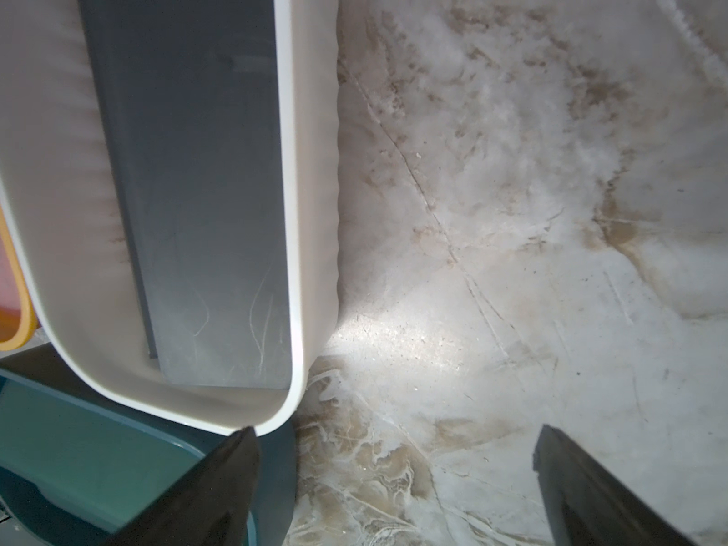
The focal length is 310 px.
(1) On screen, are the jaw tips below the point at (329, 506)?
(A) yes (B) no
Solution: B
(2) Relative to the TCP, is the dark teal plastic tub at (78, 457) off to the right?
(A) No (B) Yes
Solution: A
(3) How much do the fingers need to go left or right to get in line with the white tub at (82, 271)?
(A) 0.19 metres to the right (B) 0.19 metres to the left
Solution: B
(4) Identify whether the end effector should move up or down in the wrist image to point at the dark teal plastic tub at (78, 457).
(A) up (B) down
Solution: B
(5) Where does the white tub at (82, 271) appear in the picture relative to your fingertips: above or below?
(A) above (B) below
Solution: A
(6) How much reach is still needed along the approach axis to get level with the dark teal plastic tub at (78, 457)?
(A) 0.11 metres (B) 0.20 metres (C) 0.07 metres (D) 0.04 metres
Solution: C
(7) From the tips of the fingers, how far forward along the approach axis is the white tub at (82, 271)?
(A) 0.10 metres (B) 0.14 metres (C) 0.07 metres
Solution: A
